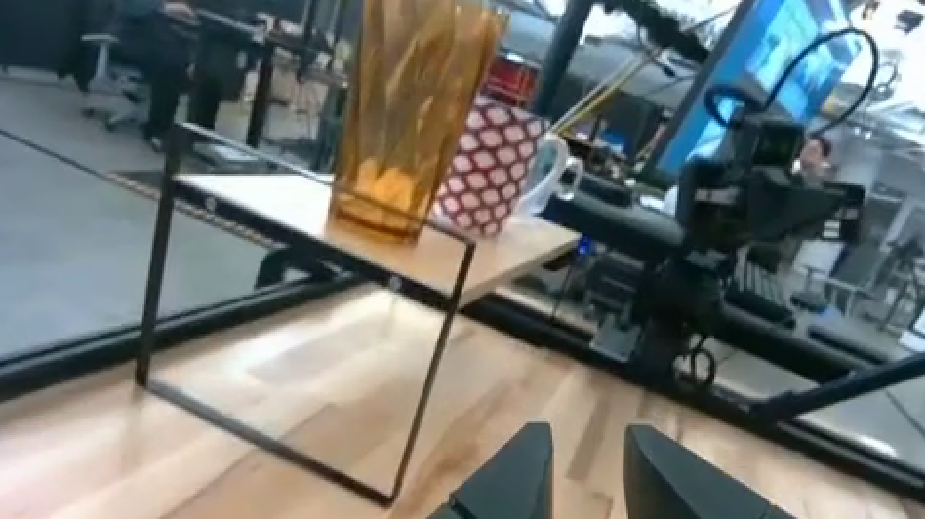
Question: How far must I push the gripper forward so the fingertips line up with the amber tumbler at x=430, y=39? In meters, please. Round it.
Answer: 0.30 meters

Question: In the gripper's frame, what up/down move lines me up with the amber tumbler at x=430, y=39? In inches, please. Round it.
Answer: 4 inches up

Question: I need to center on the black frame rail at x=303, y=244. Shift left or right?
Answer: left

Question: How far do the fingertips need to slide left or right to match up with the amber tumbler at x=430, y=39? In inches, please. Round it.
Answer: 3 inches to the left

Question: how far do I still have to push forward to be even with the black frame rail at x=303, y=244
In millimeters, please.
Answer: 295 millimeters

